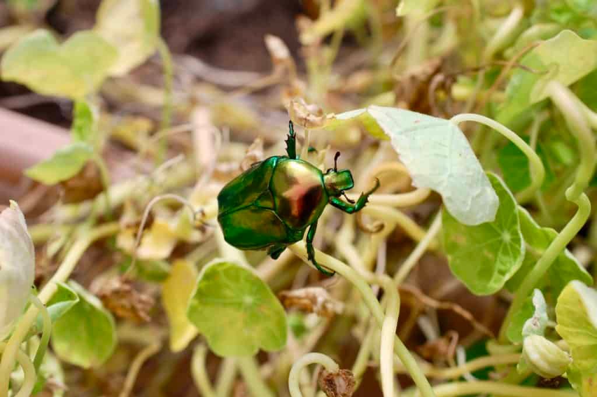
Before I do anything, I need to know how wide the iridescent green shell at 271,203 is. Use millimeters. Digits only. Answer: 15
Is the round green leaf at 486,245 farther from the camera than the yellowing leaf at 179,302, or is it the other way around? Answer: yellowing leaf
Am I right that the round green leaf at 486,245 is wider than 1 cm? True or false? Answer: true
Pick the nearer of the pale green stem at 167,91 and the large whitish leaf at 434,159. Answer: large whitish leaf
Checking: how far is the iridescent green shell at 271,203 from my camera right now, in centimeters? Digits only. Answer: 16.3
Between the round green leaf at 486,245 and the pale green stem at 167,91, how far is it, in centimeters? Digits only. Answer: 9.8
